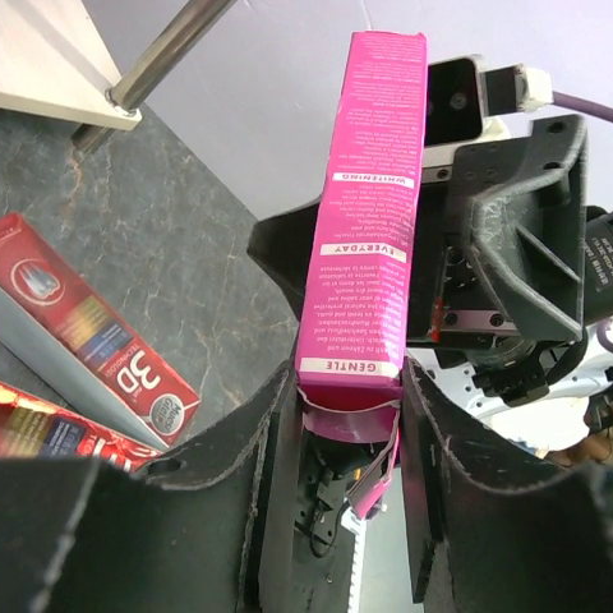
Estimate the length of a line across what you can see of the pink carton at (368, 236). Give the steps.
Physical size: about 2.9 cm
Endpoints: (316, 232), (413, 240)
Apparent size = sqrt((413 - 316)^2 + (240 - 232)^2) = 97 px
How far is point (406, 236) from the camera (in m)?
0.150
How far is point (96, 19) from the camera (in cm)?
58.0
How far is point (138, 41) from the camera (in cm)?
59.3
